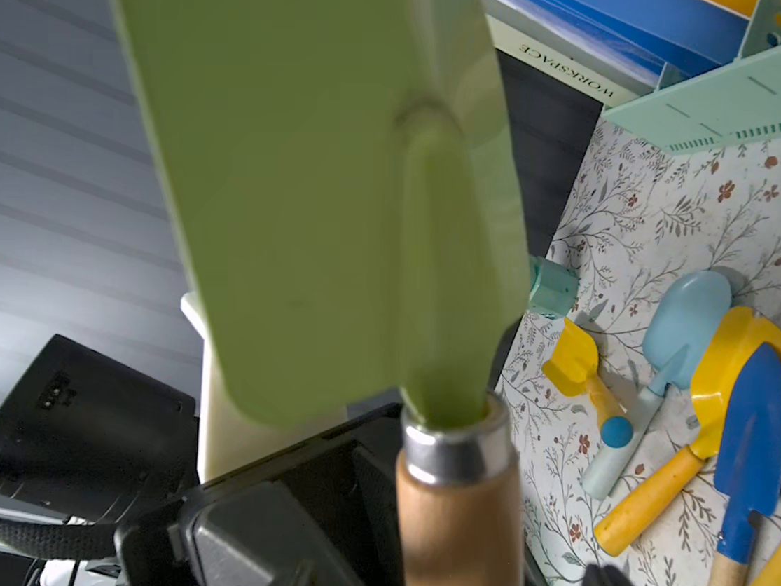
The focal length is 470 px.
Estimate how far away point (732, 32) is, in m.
0.333
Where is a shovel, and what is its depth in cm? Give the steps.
Location: (695, 301)
Opposite edges: (597, 498), (711, 271)
Span in the image = sqrt((711 - 597)^2 + (498 - 271)^2) = 254 px
Actual span ≈ 20.2 cm
Depth = focal length * actual span / span in the image = 470 * 20.2 / 254 = 37.4 cm
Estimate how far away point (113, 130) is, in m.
0.558
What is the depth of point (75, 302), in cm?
58.9
